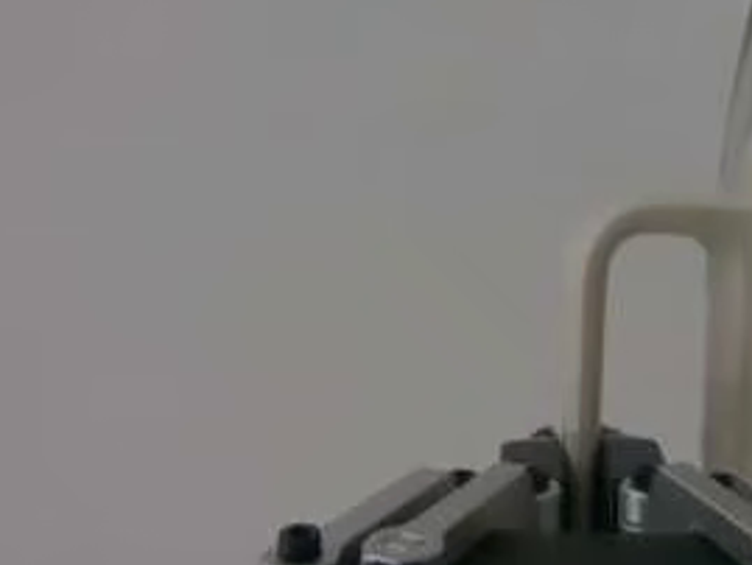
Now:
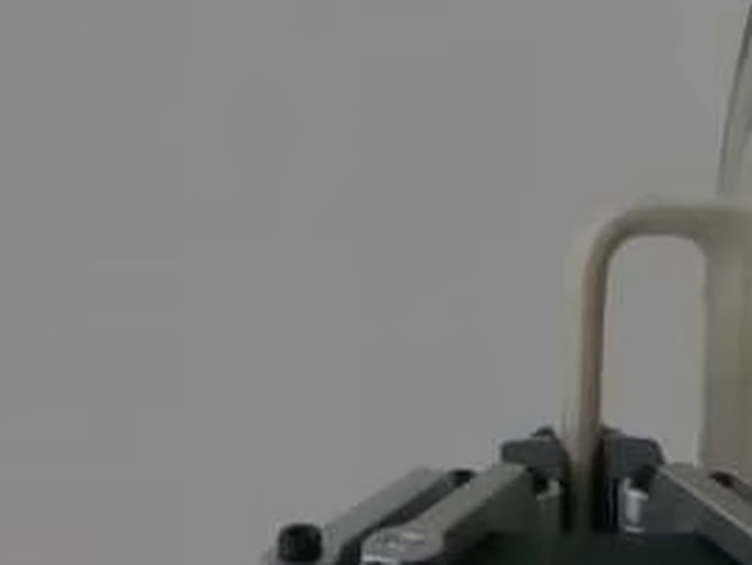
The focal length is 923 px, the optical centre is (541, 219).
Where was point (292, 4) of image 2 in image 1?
out of view
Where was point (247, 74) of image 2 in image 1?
out of view
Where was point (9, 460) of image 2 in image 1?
[182, 196]
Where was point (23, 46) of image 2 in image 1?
out of view
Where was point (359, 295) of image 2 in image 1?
[502, 46]
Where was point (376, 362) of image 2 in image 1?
[516, 110]
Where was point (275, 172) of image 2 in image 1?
out of view
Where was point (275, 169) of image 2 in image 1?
out of view
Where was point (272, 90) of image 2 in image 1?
out of view
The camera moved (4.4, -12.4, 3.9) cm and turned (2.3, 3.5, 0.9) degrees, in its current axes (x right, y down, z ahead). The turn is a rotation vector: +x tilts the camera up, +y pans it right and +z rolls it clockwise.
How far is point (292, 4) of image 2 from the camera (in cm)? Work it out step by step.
Match in image 1: out of view, so can't triangulate
Depth ≈ 51.4 cm
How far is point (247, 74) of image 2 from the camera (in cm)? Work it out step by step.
Match in image 1: out of view, so can't triangulate
Depth ≈ 51.4 cm
